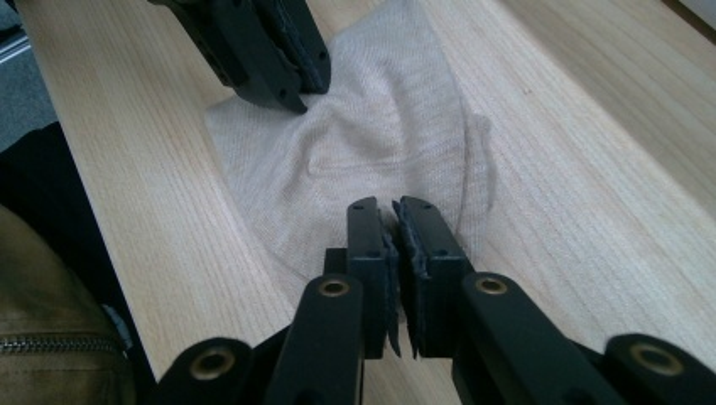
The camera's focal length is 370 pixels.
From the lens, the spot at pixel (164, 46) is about 158 millimeters away.
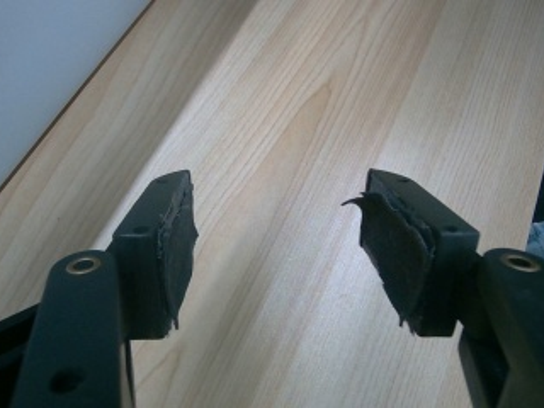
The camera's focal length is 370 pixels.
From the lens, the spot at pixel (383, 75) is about 200 millimeters away.
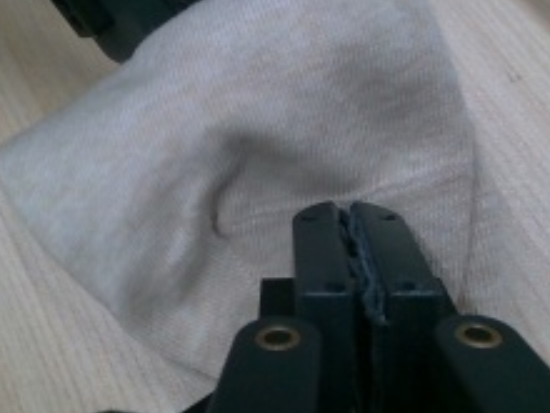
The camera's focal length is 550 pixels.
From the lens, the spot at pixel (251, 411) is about 53 millimeters away.
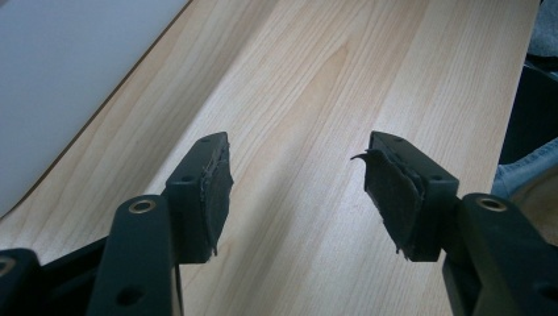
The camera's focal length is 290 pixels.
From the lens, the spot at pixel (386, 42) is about 195 millimeters away.
